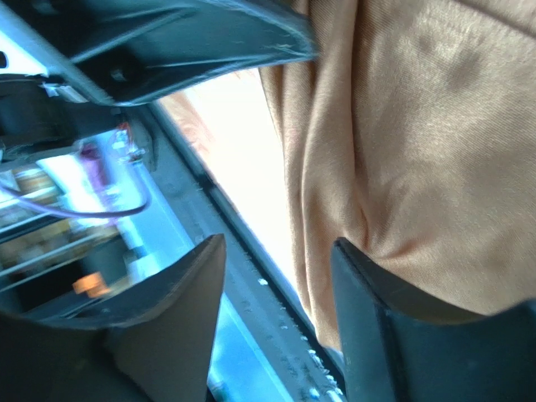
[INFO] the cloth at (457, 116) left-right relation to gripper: right
